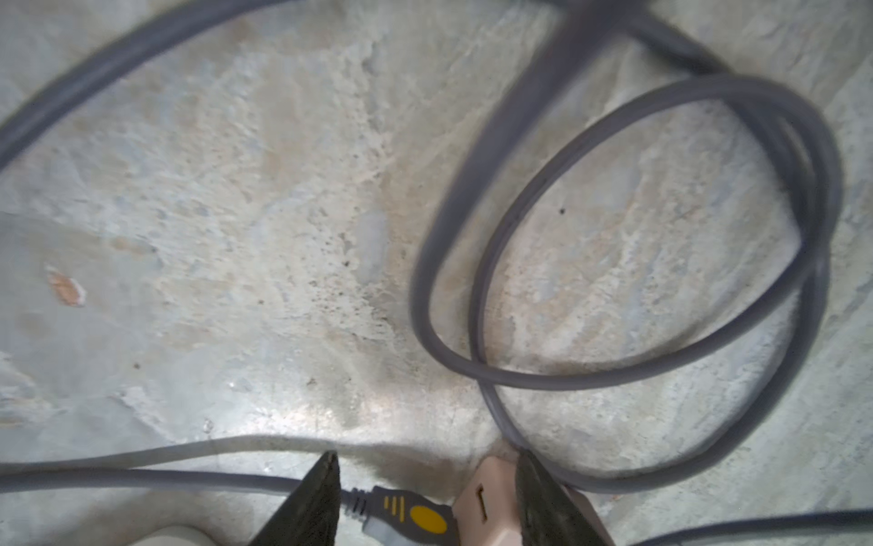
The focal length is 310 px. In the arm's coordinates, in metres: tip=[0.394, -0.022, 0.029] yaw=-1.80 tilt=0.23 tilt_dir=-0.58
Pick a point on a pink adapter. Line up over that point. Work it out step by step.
Pink adapter: at (492, 510)
Where the gripper would land: (421, 428)
Gap right in the picture ≈ 0.022 m
Gap up in the picture ≈ -0.013 m
Picture right, in the arm's axes = (cos(yaw), sin(yaw)) = (cos(-1.80), sin(-1.80)) = (-0.227, -0.974)
Picture up, in the arm's axes = (-sin(yaw), cos(yaw)) = (0.974, -0.227)
Move = gap right * picture right + gap up * picture up = 0.022 * (-0.227, -0.974) + (-0.013) * (0.974, -0.227) = (-0.018, -0.018) m
Target = tip + move = (0.394, -0.022) + (-0.018, -0.018) = (0.376, -0.040) m
Distance to move = sqrt((-0.018)^2 + (-0.018)^2) = 0.025 m
Lined up before the move (within 0.02 m)? 0.025 >= 0.02, so no
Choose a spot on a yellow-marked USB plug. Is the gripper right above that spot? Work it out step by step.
Yellow-marked USB plug: at (414, 515)
Where the gripper would land: (421, 428)
Gap right in the picture ≈ -0.003 m
Gap up in the picture ≈ -0.020 m
Picture right, in the arm's axes = (cos(yaw), sin(yaw)) = (cos(-1.80), sin(-1.80)) = (-0.227, -0.974)
Picture up, in the arm's axes = (-sin(yaw), cos(yaw)) = (0.974, -0.227)
Move = gap right * picture right + gap up * picture up = -0.003 * (-0.227, -0.974) + (-0.020) * (0.974, -0.227) = (-0.019, 0.007) m
Target = tip + move = (0.394, -0.022) + (-0.019, 0.007) = (0.375, -0.015) m
Distance to move = sqrt((-0.019)^2 + 0.007^2) = 0.02025 m
Lined up (within 0.02 m)? 0.02025 >= 0.02, so no
